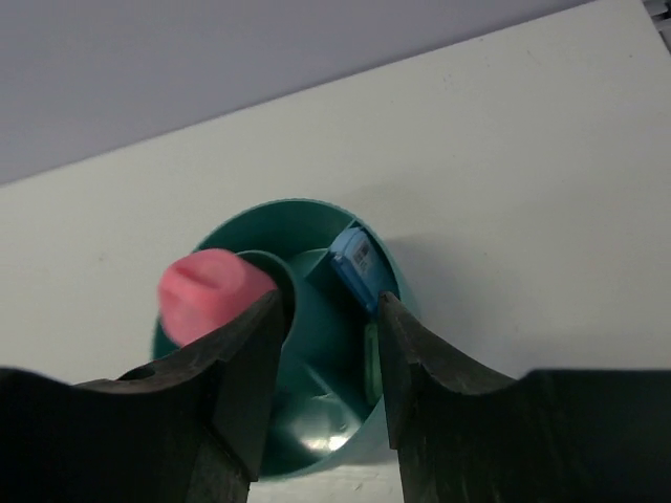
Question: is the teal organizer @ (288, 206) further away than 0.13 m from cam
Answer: yes

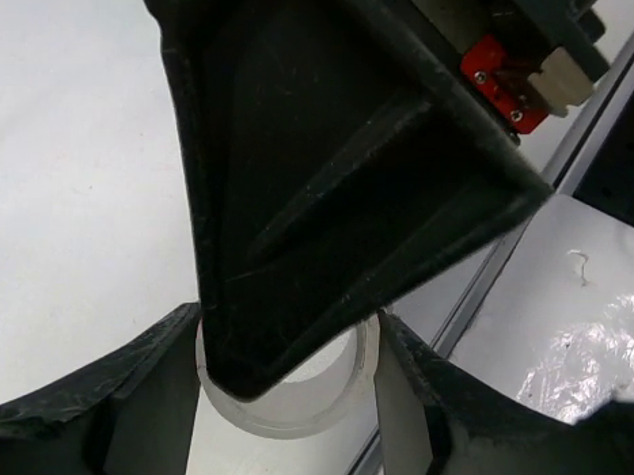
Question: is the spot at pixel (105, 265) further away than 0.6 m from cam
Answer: no

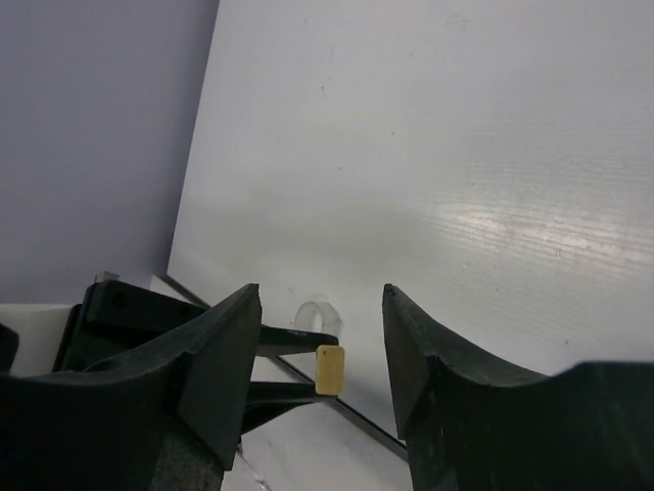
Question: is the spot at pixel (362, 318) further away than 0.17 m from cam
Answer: yes

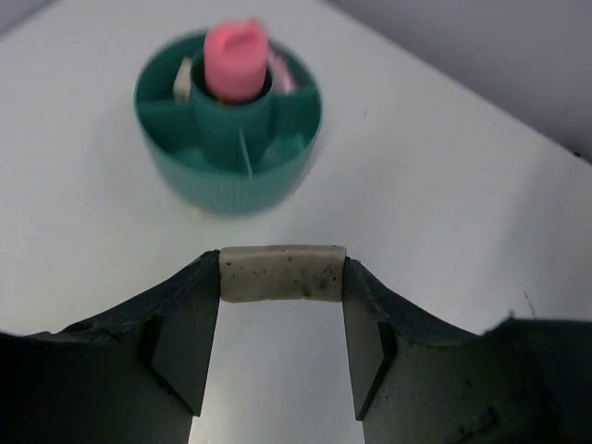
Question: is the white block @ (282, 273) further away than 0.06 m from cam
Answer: yes

